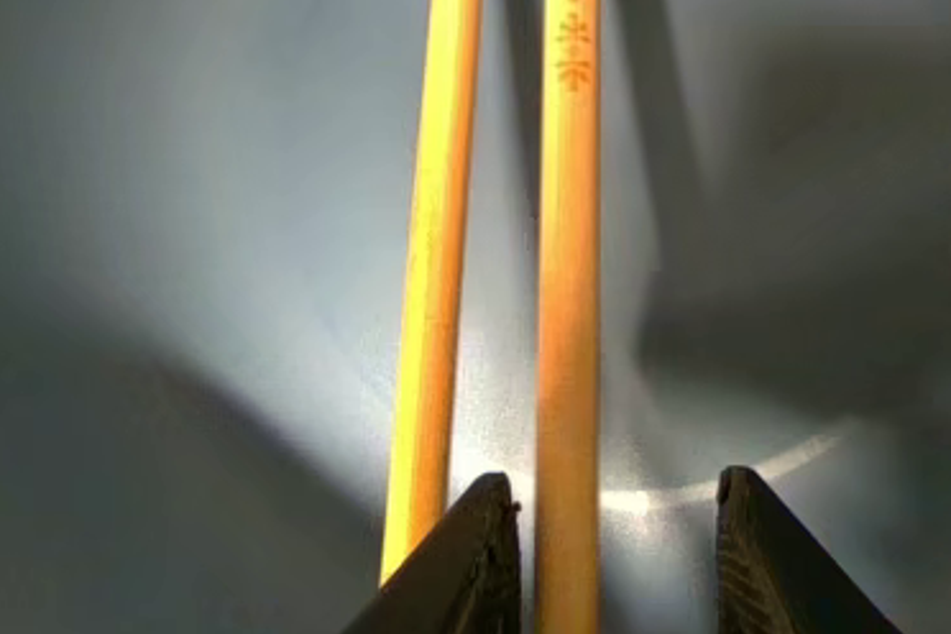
side shift to align with the slim wooden chopstick at (428, 359) = 0.8 inches left
jaw tips to the slim wooden chopstick at (428, 359) forward along the tool axis = 0.6 inches
wrist image vertical delta from the gripper's centerline to the slim wooden chopstick at (428, 359) = 0.6 inches up
